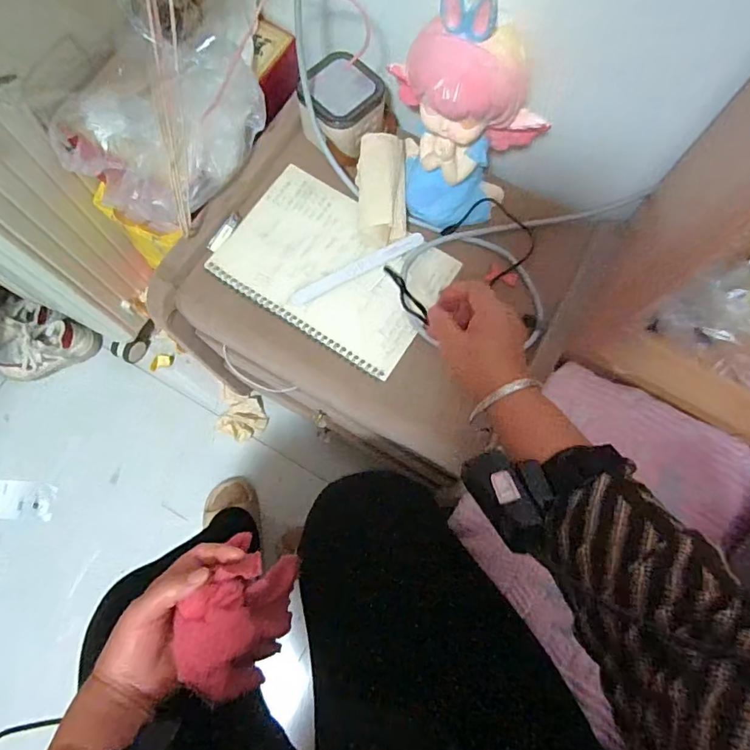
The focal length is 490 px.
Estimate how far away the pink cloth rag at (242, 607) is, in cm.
41.1
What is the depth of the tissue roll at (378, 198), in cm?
57.1
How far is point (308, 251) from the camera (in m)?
0.567
